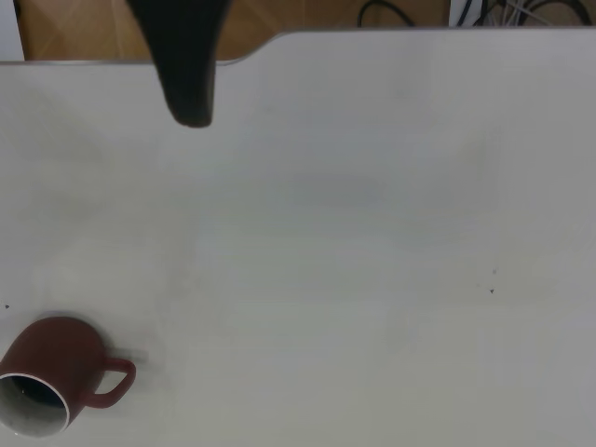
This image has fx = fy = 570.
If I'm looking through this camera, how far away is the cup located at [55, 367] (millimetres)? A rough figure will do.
About 519mm.

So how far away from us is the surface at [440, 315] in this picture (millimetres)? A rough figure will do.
About 548mm.

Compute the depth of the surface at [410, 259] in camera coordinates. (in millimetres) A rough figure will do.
About 524mm.

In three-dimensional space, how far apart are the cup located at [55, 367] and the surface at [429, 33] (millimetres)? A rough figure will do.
About 429mm.

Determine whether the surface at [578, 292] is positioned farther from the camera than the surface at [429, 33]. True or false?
True.

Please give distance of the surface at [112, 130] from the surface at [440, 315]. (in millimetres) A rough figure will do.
About 346mm.

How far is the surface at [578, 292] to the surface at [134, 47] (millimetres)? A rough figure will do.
About 979mm.

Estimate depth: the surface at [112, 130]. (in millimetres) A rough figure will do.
About 491mm.

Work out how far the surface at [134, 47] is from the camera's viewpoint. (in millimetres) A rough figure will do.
About 1188mm.

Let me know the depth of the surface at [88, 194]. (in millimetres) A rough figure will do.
About 520mm.

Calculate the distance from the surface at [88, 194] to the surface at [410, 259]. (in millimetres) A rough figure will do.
About 298mm.

